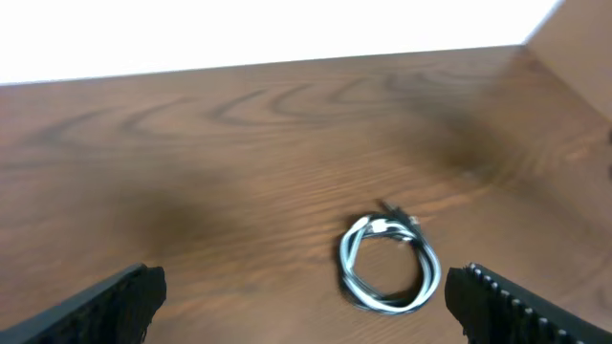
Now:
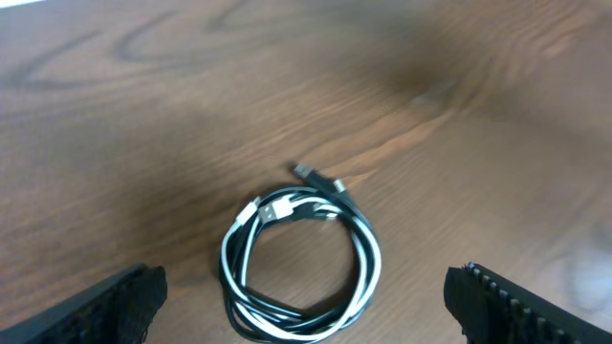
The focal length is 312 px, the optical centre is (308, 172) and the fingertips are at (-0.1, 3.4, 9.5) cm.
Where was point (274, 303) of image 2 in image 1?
[368, 285]
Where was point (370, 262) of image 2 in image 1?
[432, 273]
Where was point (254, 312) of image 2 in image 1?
[358, 287]
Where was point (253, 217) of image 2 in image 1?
[364, 226]
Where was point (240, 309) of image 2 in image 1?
[350, 283]
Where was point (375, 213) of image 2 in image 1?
[434, 245]
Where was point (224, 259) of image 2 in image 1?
[343, 247]
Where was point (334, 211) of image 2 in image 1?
[409, 236]
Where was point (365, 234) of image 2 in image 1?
[429, 254]
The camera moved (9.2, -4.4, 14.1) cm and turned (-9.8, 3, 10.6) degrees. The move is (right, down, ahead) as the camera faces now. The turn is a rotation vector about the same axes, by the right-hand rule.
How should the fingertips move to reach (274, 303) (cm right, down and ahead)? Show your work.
Match in image 1: (368, 285)
Lens distortion: small
With the camera's turn undone = (368, 285) rotated by (9.8, -3, -10.6) degrees = (363, 217)
Parallax in x = 363 - 274 = 89 px
Pixels from centre = 363 - 308 = 55 px
Depth = (focal length * move right - pixels from centre * move ahead) / parallax = (312 * 9.2 - 55 * 14.1) / 89 = (2870.4 - 775.5) / 89 = 2094.9 / 89 = 23.5 cm
Right of the camera = (x - centre x) * depth / focal length = (274 - 308) * 23.5 / 312 = -2.6 cm
Down from the camera = (y - centre y) * depth / focal length = (303 - 172) * 23.5 / 312 = 9.9 cm
From the fingertips = (right, down, depth) - fingertips = (-2.6, 9.9, 23.5) - (-0.1, 3.4, 9.5) = (-2.5, 6.5, 14.0) cm
Would the fingertips close on that exact spot? no
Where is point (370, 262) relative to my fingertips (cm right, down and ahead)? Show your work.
Match in image 1: (432, 273)
Lens distortion: small
With the camera's turn undone = (432, 273) rotated by (9.8, -3, -10.6) degrees = (421, 194)
Parallax in y = 194 - 262 = -68 px
Pixels from centre = 194 - 172 = 22 px
Depth = (focal length * move down - pixels from centre * move ahead) / parallax = (312 * (-4.4) - 22 * 14.1) / (-68) = (-1372.8 - 310.2) / (-68) = -1683 / (-68) = 24.8 cm
Right of the camera = (x - centre x) * depth / focal length = (370 - 308) * 24.8 / 312 = 4.9 cm
Down from the camera = (y - centre y) * depth / focal length = (262 - 172) * 24.8 / 312 = 7.2 cm
From the fingertips = (right, down, depth) - fingertips = (4.9, 7.2, 24.8) - (-0.1, 3.4, 9.5) = (5.0, 3.8, 15.3) cm
Would the fingertips close on that exact spot? no
